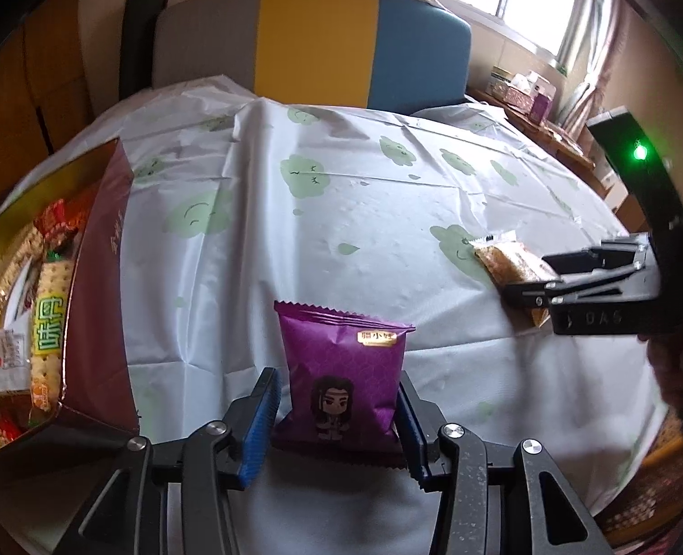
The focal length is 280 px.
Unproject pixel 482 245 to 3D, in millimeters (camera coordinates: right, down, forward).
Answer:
(110, -27, 197)

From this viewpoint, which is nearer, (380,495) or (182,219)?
(380,495)

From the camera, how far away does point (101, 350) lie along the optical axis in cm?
8.5

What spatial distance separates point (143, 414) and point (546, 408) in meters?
0.224

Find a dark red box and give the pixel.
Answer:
(96,303)

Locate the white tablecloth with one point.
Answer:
(335, 213)

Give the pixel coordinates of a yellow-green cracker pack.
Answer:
[49, 321]

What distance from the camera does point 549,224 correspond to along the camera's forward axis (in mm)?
278

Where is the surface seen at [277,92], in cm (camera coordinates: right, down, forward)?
(-19.8, -60.1, 73.4)

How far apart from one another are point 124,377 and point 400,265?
0.171 meters

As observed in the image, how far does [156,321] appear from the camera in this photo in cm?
12.4

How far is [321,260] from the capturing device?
0.544ft

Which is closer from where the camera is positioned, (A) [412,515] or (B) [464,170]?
(A) [412,515]

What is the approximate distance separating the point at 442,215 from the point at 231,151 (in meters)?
0.208

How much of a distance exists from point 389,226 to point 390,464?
155 mm

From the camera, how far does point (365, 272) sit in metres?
0.165

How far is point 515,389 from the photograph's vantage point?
12.9 centimetres

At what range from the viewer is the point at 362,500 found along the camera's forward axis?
88 mm

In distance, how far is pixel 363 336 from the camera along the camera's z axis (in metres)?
0.094

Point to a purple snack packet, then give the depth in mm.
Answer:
[343,372], 90 mm

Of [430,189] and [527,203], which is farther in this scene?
[527,203]
